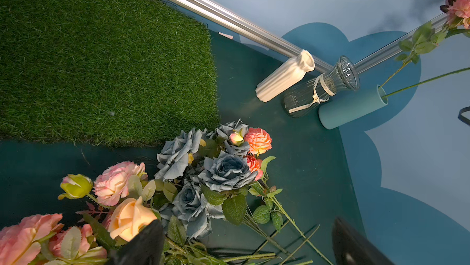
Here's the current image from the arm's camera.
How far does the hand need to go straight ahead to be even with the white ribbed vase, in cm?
approx. 38.2 cm
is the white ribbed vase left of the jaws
nope
